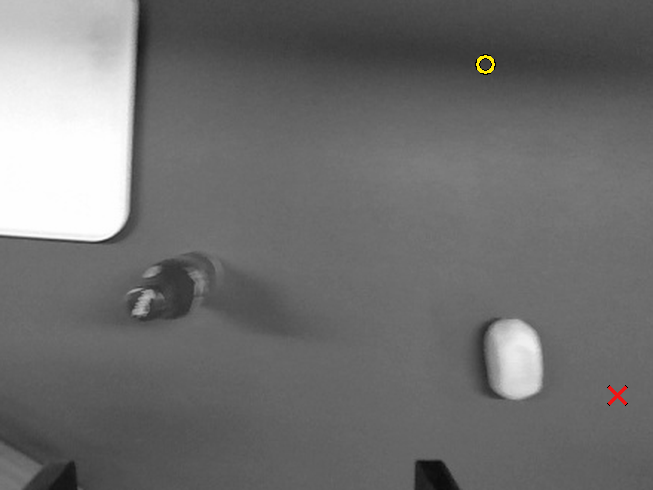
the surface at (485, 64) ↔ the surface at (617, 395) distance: 37 cm
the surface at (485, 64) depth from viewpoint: 59 cm
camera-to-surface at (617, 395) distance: 61 cm
